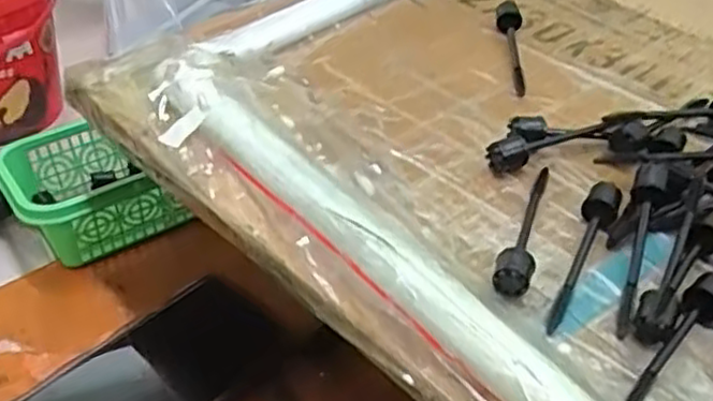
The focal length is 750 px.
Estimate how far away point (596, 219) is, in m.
0.30
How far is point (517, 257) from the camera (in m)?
0.32
